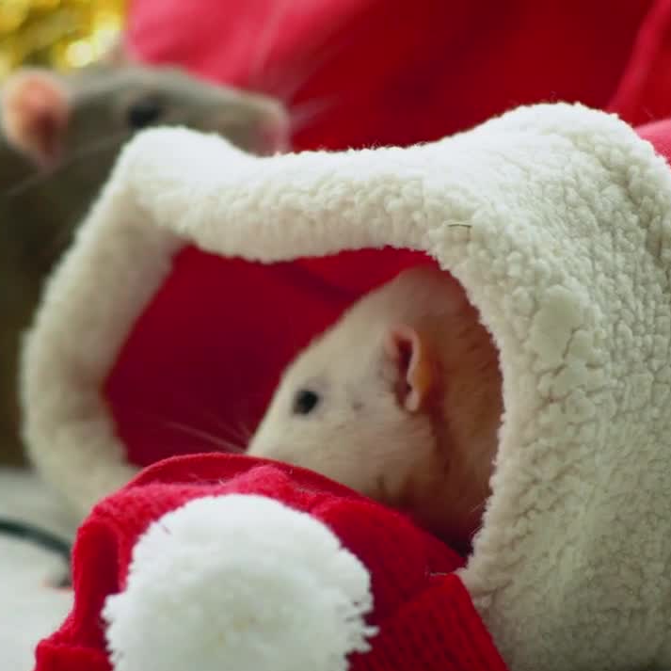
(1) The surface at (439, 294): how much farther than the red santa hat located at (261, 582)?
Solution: The surface at (439, 294) is farther by 84 millimeters.
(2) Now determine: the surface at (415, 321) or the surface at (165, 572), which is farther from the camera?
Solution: The surface at (415, 321), I'd say.
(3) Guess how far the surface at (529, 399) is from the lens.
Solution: The surface at (529, 399) sits about 374 millimeters away.
